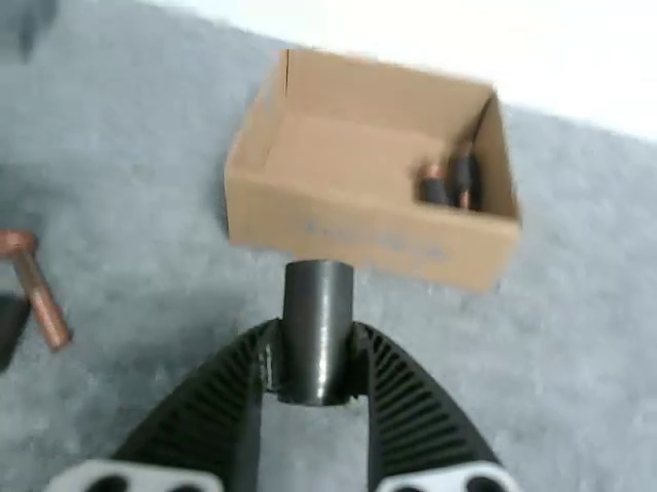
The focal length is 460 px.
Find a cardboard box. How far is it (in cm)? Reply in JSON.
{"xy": [336, 133], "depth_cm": 35.4}
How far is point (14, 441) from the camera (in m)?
0.18
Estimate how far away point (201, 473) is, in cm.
7.5
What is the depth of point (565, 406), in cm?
22.5
